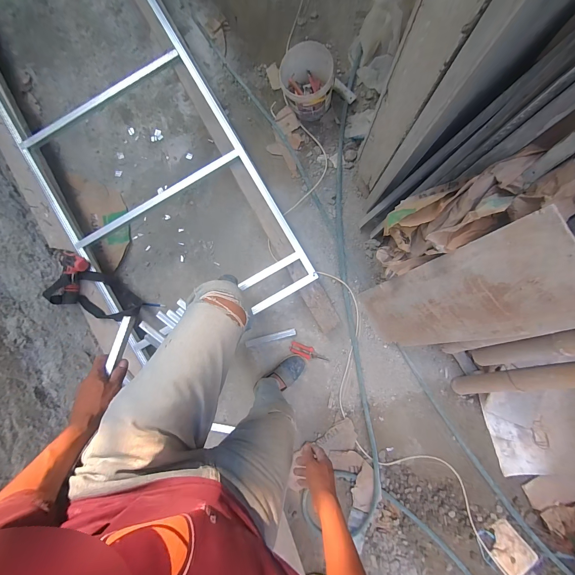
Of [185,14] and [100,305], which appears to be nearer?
[100,305]

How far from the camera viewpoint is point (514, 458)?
1.108 metres

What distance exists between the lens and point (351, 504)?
1222 mm

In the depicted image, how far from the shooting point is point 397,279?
950 mm

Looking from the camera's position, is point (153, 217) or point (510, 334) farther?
point (153, 217)

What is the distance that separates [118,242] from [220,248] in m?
0.489

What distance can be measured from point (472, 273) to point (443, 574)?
1287 mm

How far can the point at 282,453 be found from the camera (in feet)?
2.093

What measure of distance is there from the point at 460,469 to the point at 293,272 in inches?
41.09

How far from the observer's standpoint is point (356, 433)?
4.011 feet

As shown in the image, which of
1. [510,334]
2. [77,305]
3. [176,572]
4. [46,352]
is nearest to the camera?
[176,572]

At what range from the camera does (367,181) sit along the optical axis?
3.401 feet

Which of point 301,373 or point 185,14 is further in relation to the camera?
point 185,14

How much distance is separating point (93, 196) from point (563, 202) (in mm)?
1735

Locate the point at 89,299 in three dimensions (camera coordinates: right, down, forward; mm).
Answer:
(-820, 51, 1173)

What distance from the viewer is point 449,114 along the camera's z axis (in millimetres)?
692

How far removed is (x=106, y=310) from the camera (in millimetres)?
1186

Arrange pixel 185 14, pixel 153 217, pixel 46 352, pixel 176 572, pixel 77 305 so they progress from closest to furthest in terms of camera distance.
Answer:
pixel 176 572
pixel 46 352
pixel 77 305
pixel 153 217
pixel 185 14

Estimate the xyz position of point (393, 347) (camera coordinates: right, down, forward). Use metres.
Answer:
(0.438, 0.246, 1.165)

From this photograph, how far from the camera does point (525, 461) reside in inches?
43.25

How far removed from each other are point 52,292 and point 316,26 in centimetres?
164.2

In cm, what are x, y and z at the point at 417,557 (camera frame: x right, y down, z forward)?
(53.8, 112.0, 117.4)

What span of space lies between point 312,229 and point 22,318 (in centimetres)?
114.7
